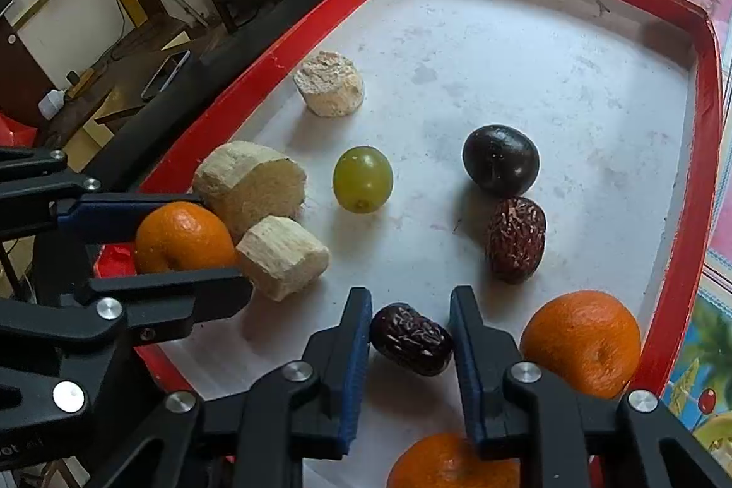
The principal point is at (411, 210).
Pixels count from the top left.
Query: x, y, z in centimetres of the green grape relative to the camera (x right, y up, z forward)?
Result: (-1.6, 0.8, 14.0)
Query: Where is the dark red date located with respect to the camera? Answer as x, y, z in centimetres, with axes x right, y up, z forward.
Result: (0.1, -4.0, 10.9)
Query: What is the 3D position of the dark plum relative to the camera, given as x, y, z in centimetres with axes x right, y up, z forward?
Result: (3.2, 1.5, 13.5)
